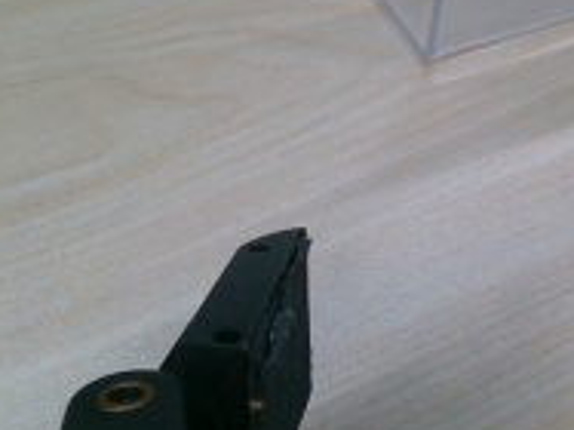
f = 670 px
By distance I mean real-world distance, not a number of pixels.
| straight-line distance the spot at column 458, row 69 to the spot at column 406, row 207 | 2 inches |
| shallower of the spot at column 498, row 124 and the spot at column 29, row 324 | the spot at column 29, row 324 |
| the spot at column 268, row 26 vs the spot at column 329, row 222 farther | the spot at column 268, row 26 |
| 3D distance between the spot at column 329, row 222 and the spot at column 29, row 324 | 3 inches |
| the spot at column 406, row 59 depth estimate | 7 inches |
